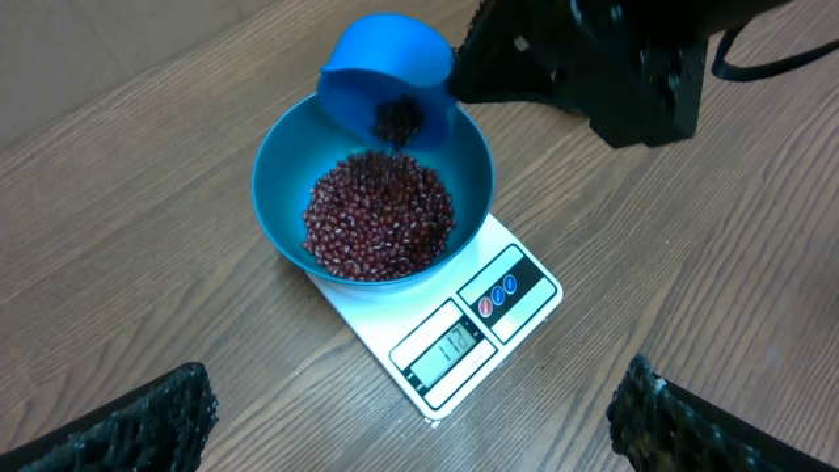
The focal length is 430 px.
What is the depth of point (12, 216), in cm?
38.7
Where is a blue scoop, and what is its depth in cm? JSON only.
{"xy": [391, 58], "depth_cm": 22.2}
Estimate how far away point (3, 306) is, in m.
0.351
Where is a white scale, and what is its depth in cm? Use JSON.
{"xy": [441, 325], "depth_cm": 33.2}
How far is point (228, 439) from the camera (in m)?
0.312
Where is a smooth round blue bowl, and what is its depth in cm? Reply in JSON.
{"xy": [307, 143], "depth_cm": 34.2}
